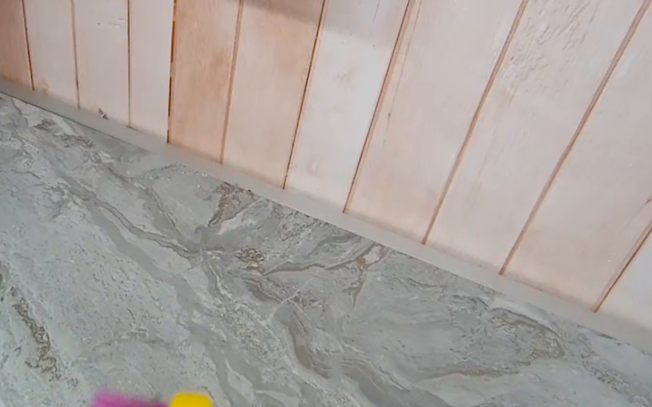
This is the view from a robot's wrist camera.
Operator: How far away does the spot at pixel <602, 253> sit from the point where this was shot? Answer in a sentence.
Robot: The depth of the spot at pixel <602, 253> is 0.510 meters.
Operator: The spot at pixel <139, 285> — depth? Answer in a sentence.
Robot: The spot at pixel <139, 285> is at a depth of 0.434 meters.
Operator: Find the distance between the spot at pixel <238, 67> and the camera. Answer in a sentence.
Robot: Along the camera's viewing axis, the spot at pixel <238, 67> is 0.527 meters out.
Operator: If I drew a straight line from the spot at pixel <440, 300> to the spot at pixel <578, 373>, how long would it be? Answer in a sentence.
Robot: The spot at pixel <440, 300> and the spot at pixel <578, 373> are 0.105 meters apart.
Operator: Find the distance between the spot at pixel <578, 373> and the camera. Answer in a sentence.
Robot: The picture puts the spot at pixel <578, 373> at a depth of 0.469 meters.
Operator: Guess how far the spot at pixel <472, 185> is from the lens. Answer in a sentence.
Robot: The range from the camera to the spot at pixel <472, 185> is 0.516 meters.
